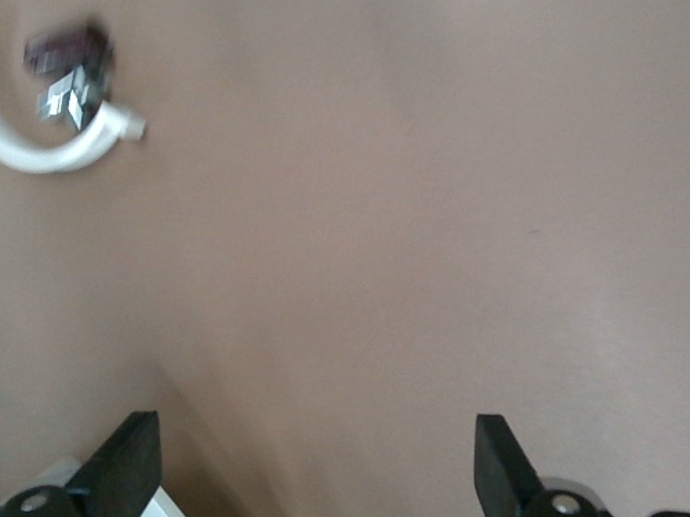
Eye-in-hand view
So how far away from us is point (37, 83) in this picture? Round it.
Answer: That's 44 cm.
Estimate the distance between the camera and point (221, 173). Round it.
Answer: Point (221, 173) sits about 41 cm away.
Give the depth of point (363, 359) relative to the camera. Round it.
Answer: 42 cm.
